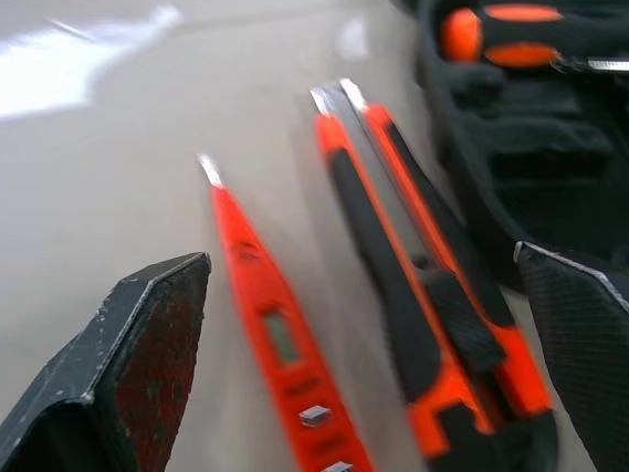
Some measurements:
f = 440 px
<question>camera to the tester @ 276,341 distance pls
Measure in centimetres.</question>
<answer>around 12.4 centimetres</answer>
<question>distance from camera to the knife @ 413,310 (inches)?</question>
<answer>around 4.7 inches</answer>
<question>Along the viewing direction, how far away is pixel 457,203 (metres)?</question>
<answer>around 0.147 metres</answer>
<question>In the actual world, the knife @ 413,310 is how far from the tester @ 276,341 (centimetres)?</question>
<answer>around 3.9 centimetres</answer>
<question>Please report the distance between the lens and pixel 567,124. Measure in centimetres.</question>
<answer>around 15.1 centimetres</answer>
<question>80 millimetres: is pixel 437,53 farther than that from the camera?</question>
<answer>yes</answer>
